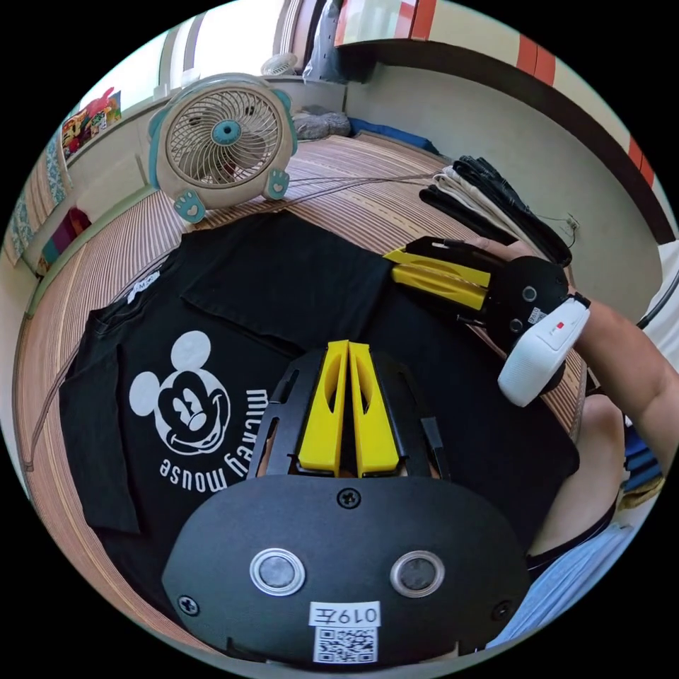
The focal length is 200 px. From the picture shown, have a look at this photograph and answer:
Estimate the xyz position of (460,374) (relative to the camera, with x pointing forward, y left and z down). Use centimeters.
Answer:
(24.0, -15.7, 4.0)

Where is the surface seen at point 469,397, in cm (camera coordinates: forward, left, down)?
(22.7, -16.7, 6.9)

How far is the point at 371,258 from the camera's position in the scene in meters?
0.295

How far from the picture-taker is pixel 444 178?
41.7 centimetres

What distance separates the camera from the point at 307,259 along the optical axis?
0.284 meters

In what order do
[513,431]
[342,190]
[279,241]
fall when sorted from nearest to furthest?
[513,431], [279,241], [342,190]

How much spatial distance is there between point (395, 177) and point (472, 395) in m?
0.782

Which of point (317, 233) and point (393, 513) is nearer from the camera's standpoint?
point (393, 513)

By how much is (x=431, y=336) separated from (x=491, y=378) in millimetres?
113

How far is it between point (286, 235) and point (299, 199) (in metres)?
0.213

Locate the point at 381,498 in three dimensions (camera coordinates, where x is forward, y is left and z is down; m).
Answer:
(0.047, -0.011, 0.044)

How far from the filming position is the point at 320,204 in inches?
16.16

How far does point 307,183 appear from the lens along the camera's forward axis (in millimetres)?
482

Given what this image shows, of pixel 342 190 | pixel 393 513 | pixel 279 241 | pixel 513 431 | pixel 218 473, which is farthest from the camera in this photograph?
pixel 342 190

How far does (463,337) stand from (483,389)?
8.1cm

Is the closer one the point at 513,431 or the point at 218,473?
the point at 218,473

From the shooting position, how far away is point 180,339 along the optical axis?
21.0 cm

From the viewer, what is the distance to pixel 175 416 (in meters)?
0.169

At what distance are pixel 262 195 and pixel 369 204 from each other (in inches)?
10.89

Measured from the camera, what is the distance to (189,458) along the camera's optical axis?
0.153 m

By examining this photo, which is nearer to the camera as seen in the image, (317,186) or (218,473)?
(218,473)

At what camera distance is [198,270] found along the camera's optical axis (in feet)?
0.856

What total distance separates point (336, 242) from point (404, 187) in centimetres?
47.9
